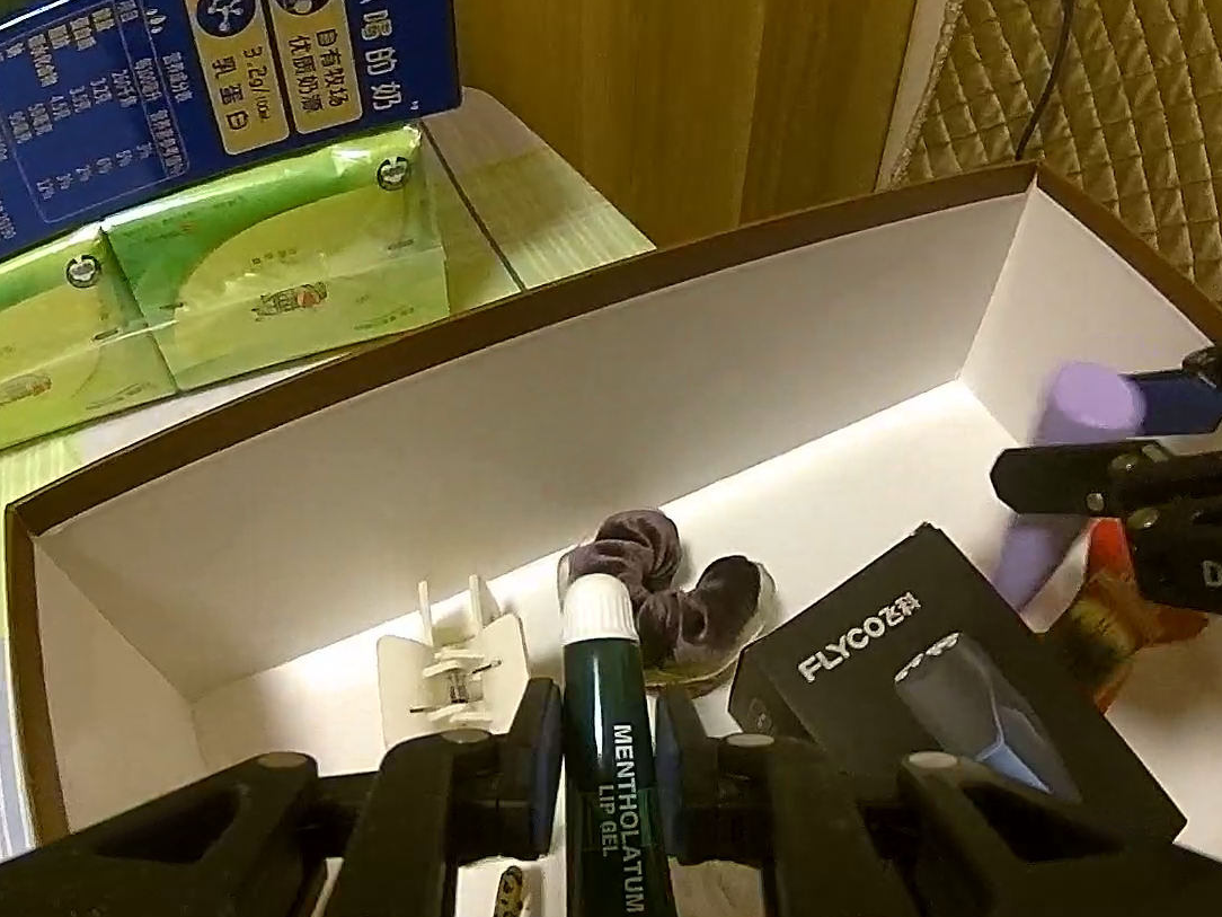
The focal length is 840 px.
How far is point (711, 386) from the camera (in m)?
0.254
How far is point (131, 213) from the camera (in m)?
0.259
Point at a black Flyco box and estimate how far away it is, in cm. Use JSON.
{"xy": [914, 657], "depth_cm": 21.5}
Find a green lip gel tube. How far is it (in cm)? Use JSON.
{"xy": [620, 885], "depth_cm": 11.4}
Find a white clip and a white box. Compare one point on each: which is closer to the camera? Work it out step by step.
White clip: at (470, 682), depth ≈ 21.3 cm
White box: at (821, 381), depth ≈ 28.2 cm
Depths: 21.3 < 28.2
Closer to the camera: white clip
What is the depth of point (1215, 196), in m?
0.441
